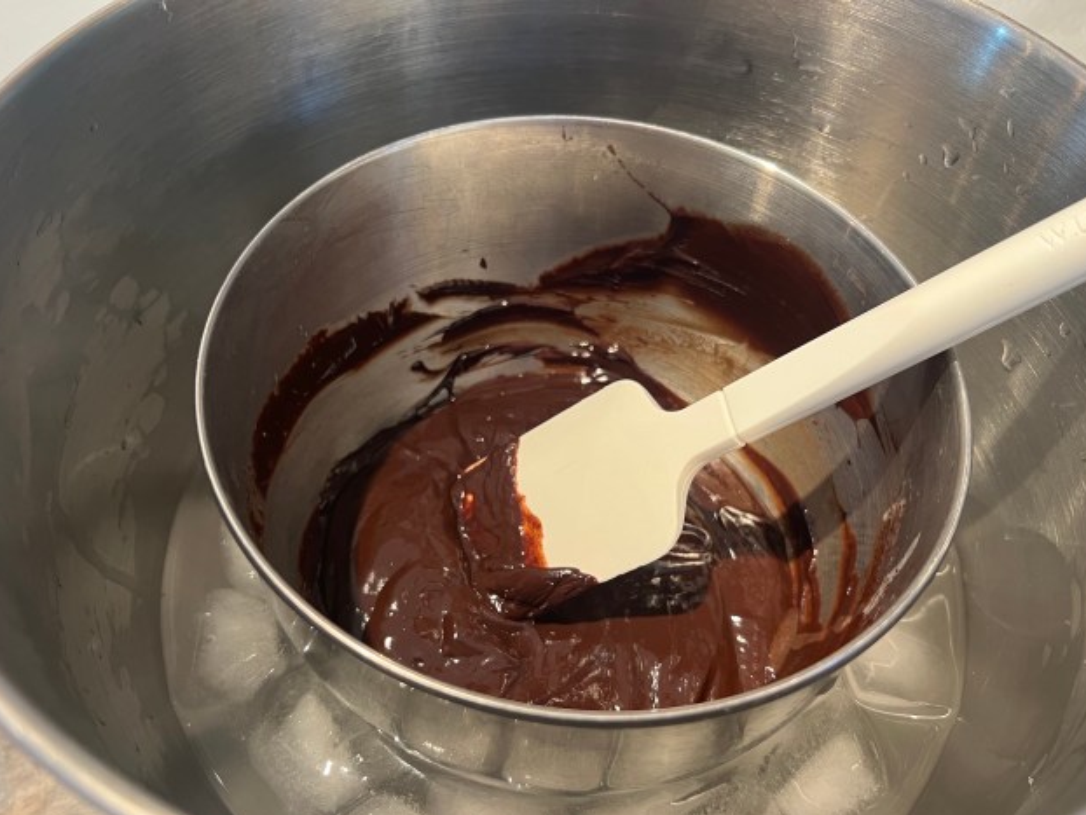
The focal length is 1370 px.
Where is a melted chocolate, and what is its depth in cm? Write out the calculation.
Location: (494, 601)
Edges: (306, 543), (866, 412)
Size in pixels = sqrt((866 - 306)**2 + (543 - 412)**2) = 575 px
Real size ~ 16.3 cm
Distance = focal length * real size / size in pixels = 1370 * 16.3 / 575 = 38.8 cm
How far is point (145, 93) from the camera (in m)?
0.368
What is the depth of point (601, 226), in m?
0.401
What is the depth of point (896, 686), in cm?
38.1
